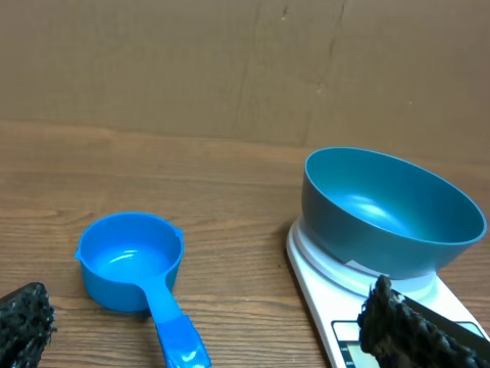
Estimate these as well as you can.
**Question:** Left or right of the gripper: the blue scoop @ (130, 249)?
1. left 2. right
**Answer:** 1.

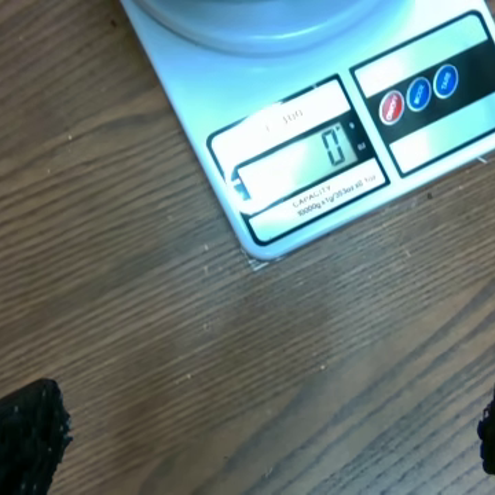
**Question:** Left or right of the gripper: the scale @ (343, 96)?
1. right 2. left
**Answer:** 1.

